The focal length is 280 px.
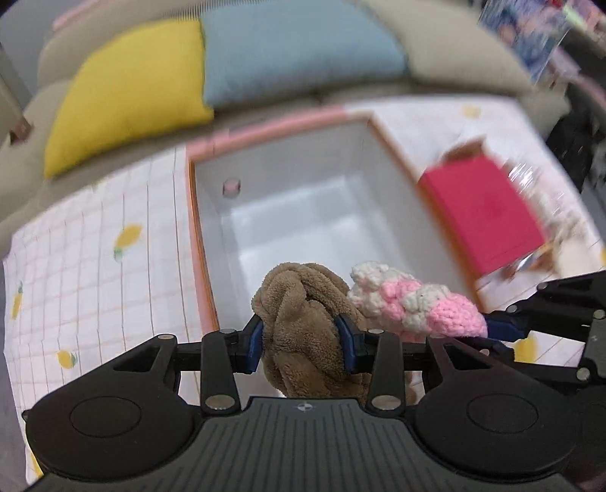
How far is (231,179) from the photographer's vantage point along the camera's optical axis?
1.065ft

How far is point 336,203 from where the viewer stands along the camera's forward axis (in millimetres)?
379

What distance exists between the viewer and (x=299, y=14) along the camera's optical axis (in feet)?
1.503

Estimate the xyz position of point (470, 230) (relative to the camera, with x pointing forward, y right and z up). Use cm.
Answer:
(22.9, 15.2, 2.0)

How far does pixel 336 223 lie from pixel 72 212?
487 millimetres

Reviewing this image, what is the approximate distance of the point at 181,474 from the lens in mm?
36

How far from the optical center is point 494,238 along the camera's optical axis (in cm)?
22.5

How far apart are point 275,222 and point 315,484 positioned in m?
0.345

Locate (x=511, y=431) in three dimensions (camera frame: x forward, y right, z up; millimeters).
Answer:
(40, 45, -39)

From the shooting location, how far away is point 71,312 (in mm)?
325

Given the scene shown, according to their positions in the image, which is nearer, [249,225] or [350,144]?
[350,144]

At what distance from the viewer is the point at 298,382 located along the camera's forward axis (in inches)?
4.91

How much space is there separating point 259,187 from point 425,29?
0.557 metres

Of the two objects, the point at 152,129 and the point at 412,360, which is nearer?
the point at 412,360

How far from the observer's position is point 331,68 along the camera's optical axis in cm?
44.5

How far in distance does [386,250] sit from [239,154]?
0.693 ft

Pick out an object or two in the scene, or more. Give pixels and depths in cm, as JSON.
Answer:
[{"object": "checked cloth", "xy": [94, 265], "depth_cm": 35.6}, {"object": "brown plush toy", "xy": [303, 314], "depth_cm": 13.6}]
